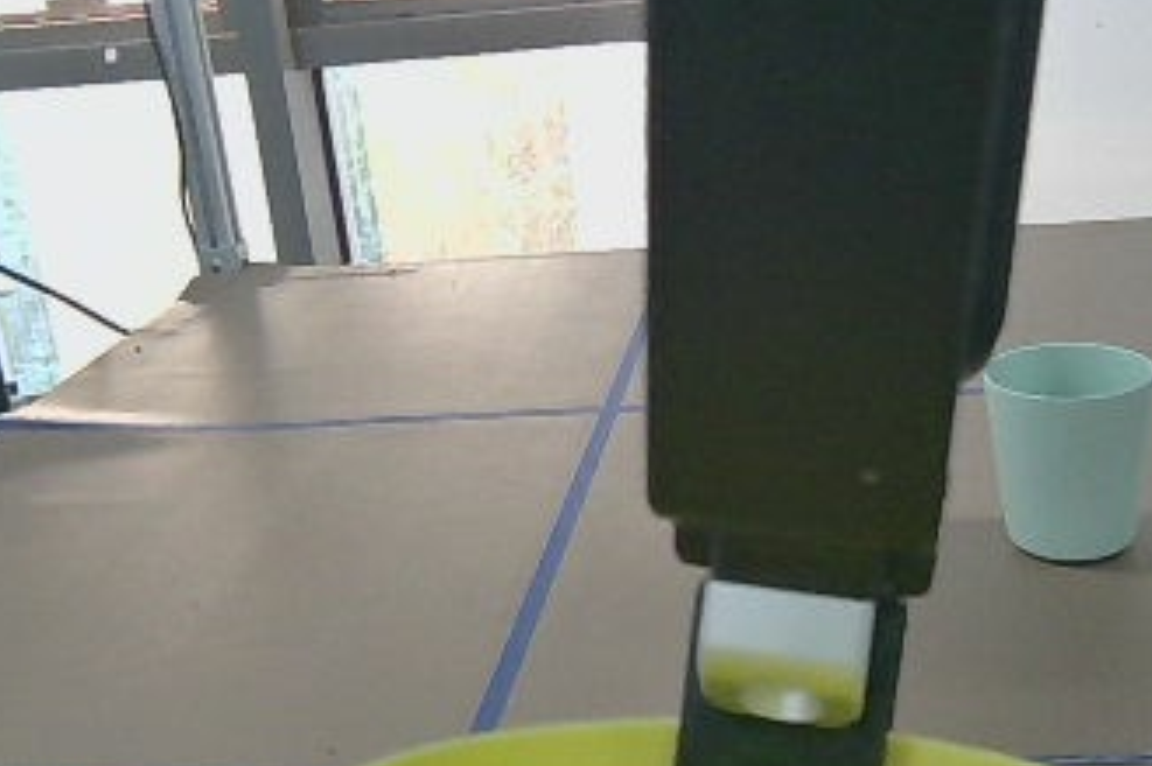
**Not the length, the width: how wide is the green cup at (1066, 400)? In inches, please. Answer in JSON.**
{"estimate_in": 2.6}

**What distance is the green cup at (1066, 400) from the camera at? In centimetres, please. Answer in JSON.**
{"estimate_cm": 71.0}

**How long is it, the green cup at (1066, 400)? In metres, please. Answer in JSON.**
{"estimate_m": 0.104}

